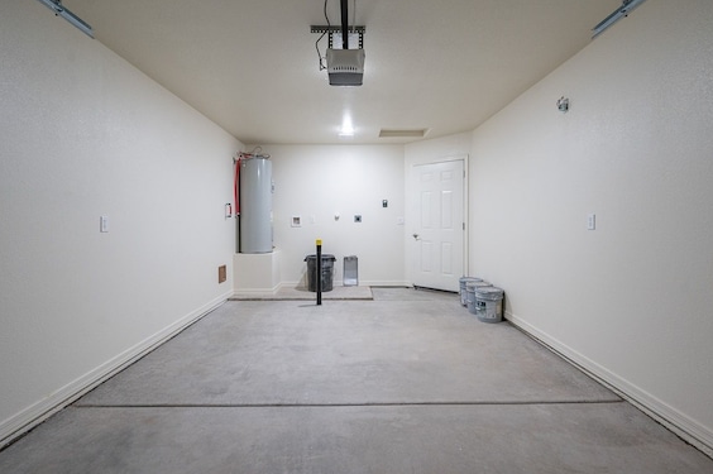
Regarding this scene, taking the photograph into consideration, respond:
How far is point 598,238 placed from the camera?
235 centimetres

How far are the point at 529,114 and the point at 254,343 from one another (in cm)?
355

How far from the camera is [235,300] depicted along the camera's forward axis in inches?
188

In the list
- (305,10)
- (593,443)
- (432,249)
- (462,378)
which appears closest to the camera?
(593,443)

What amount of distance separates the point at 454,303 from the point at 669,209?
298 cm

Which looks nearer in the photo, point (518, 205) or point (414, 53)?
point (414, 53)

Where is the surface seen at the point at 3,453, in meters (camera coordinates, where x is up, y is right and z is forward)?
(-1.08, -1.76, 1.70)

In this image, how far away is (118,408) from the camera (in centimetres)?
209

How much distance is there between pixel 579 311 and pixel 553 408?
91cm

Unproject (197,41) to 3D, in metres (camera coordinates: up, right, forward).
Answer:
(1.44, -1.16, 2.36)

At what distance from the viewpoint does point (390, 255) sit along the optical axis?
225 inches

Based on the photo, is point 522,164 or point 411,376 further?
point 522,164

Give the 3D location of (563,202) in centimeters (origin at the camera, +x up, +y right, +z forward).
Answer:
(30, 178, 274)

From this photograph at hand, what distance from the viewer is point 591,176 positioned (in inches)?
94.8

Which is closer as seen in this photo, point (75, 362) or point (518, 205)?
point (75, 362)

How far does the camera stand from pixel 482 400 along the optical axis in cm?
211

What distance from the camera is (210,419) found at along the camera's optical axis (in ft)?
6.44

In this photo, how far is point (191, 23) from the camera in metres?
2.15

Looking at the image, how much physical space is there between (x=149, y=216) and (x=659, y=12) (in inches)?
157

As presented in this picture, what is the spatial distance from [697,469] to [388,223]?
4.50m

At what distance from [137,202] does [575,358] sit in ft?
12.7

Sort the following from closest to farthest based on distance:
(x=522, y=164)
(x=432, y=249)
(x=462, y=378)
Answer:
(x=462, y=378), (x=522, y=164), (x=432, y=249)

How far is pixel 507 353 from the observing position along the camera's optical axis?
286 centimetres
